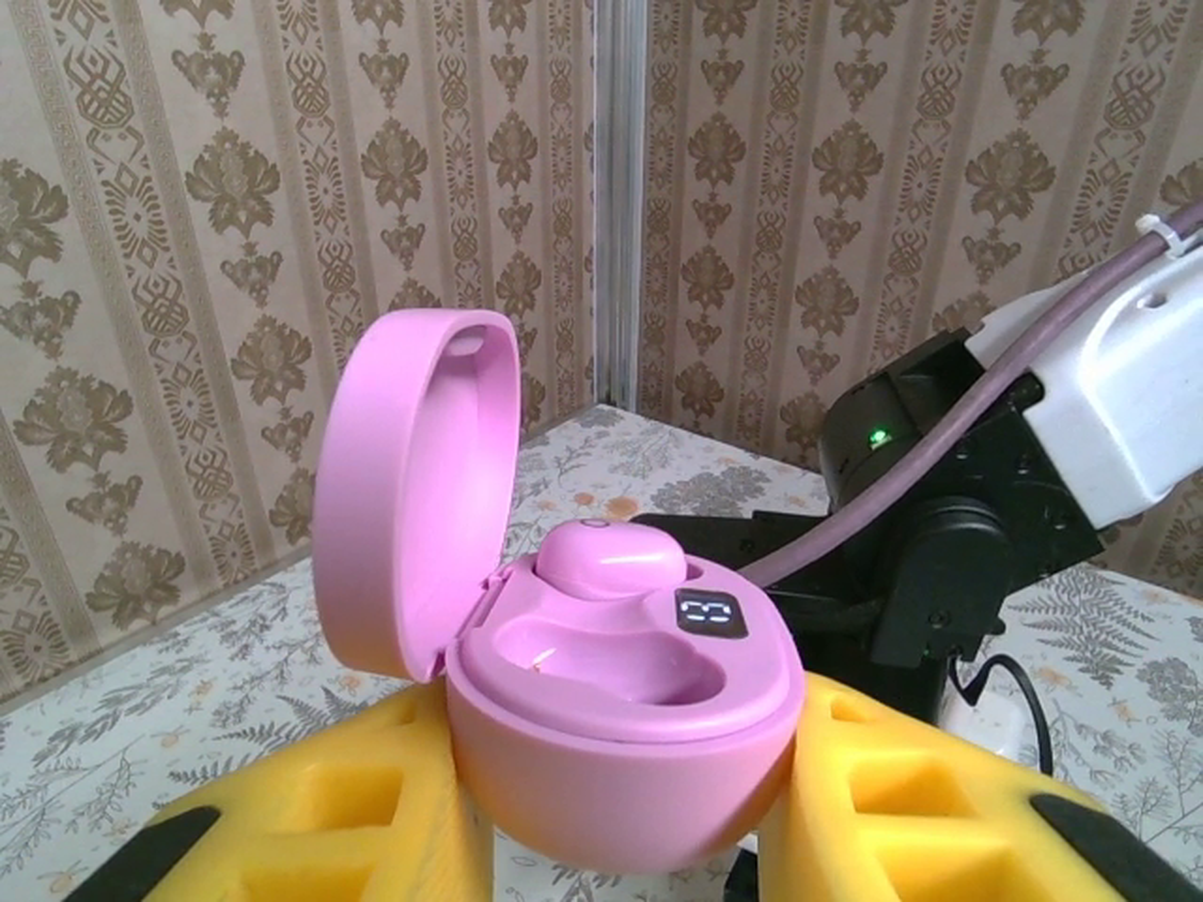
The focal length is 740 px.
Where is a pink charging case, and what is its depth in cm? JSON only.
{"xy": [624, 675], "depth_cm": 8.3}
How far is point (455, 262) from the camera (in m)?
0.705
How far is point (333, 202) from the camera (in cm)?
58.8
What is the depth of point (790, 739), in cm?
7.1
